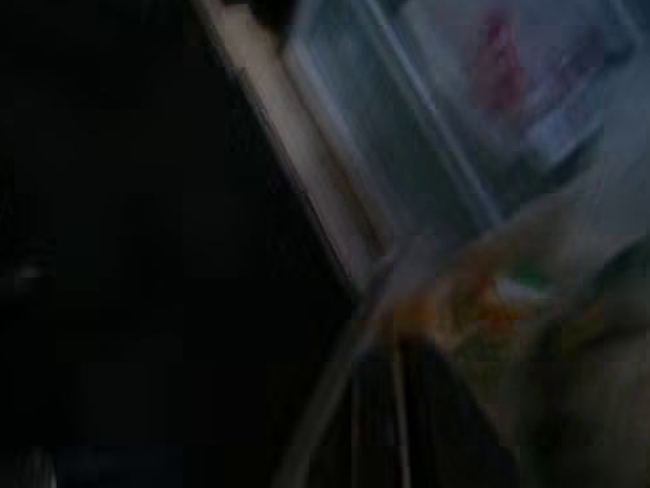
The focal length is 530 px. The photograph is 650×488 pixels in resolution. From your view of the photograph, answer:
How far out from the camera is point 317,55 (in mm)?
739

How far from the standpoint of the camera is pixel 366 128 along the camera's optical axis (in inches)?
27.17

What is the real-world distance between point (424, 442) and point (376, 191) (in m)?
0.652

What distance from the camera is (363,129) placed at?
698 millimetres

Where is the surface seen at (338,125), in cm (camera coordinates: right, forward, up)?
(1.9, 74.7, 16.5)

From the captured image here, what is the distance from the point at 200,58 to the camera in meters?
0.830

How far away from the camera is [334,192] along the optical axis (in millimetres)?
747

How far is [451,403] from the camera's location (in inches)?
3.28

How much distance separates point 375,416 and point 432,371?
1.4 cm

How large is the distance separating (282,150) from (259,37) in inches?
7.16

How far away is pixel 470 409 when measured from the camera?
0.276 ft

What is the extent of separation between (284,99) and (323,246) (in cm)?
22.0

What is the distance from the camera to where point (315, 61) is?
0.751 meters

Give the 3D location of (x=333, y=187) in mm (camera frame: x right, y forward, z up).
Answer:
(12, 746, 79)

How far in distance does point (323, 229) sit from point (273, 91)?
21.3 centimetres

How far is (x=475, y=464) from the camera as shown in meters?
0.073

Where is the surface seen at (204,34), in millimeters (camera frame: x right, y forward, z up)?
(-188, 844, 327)
